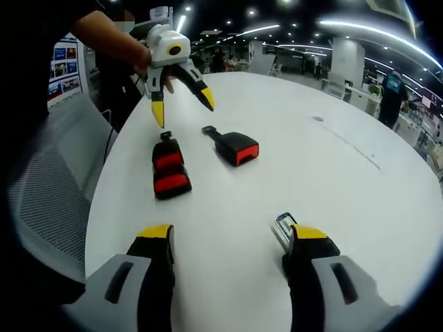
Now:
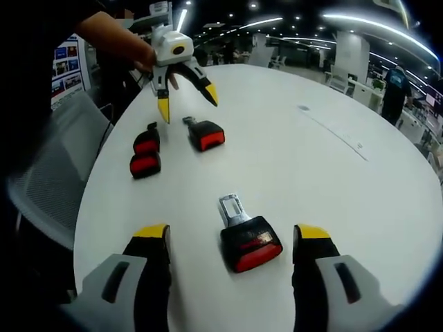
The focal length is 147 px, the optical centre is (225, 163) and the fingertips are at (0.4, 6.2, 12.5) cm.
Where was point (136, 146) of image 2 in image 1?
[155, 155]
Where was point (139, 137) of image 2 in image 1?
[156, 146]
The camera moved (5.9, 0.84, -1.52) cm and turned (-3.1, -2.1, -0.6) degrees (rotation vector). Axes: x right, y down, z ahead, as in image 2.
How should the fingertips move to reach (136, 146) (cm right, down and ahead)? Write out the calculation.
Match in image 1: (155, 155)
Lens distortion: too large to triangulate
Depth by eye ≈ 23.4 cm
Right of the camera ≈ -16.5 cm
Down from the camera ≈ -3.2 cm
Offset = (right, down, depth) - fingertips = (-16.5, -3.2, 23.4) - (0.4, 6.2, 12.5) = (-16.9, -9.4, 10.9) cm
Is that point where the fingertips would close? no
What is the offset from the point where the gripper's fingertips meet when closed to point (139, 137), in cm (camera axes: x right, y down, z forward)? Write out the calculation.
Match in image 1: (156, 146)
Lens distortion: too large to triangulate
Depth by eye ≈ 25.5 cm
Right of the camera ≈ -17.4 cm
Down from the camera ≈ -5.3 cm
Offset = (right, down, depth) - fingertips = (-17.4, -5.3, 25.5) - (0.4, 6.2, 12.5) = (-17.8, -11.5, 13.0) cm
Is that point where the fingertips would close? no
